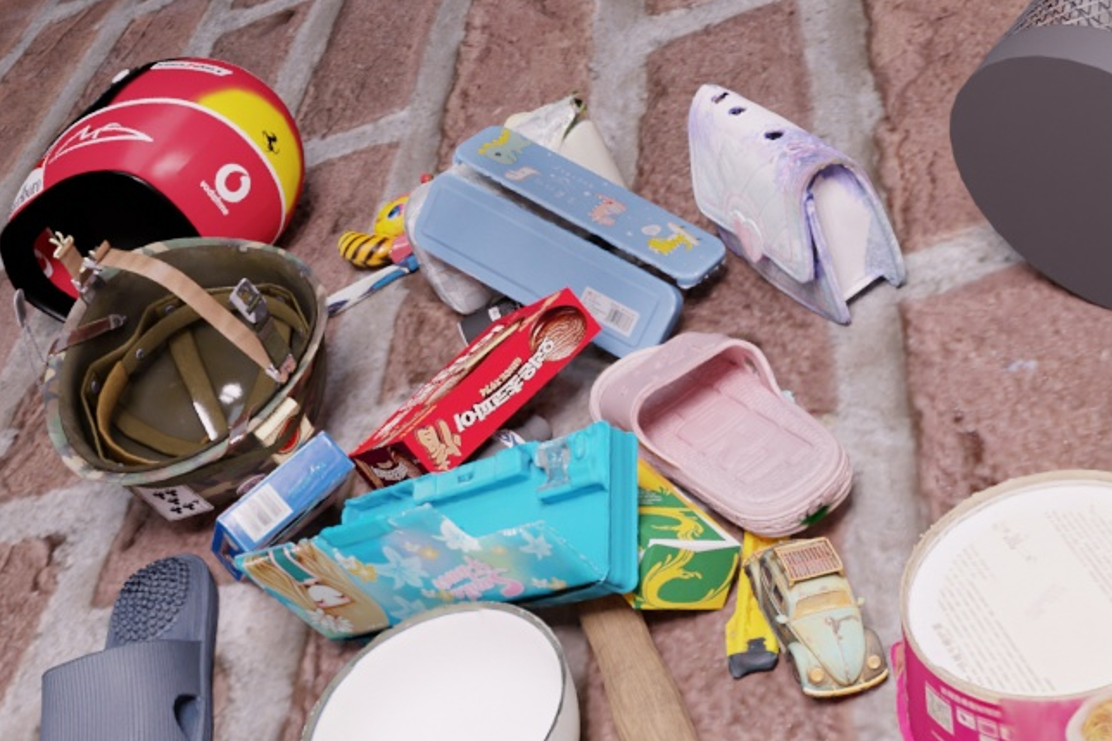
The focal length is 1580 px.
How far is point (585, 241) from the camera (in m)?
1.09
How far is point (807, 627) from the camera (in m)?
0.80
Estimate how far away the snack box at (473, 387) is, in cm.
106.1
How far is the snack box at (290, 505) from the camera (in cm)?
103.5
